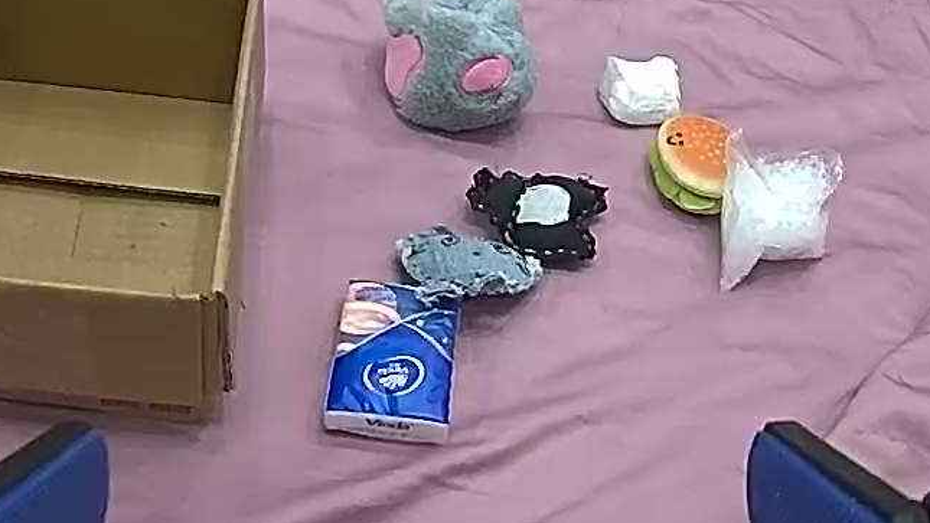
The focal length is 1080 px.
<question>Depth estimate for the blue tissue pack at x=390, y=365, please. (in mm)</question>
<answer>449 millimeters.</answer>
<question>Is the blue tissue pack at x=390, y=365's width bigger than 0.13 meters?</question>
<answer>No.</answer>
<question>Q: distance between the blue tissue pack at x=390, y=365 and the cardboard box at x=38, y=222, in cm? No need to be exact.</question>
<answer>18 centimeters.</answer>
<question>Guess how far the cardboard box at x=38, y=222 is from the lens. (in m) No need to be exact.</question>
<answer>0.49 meters.</answer>
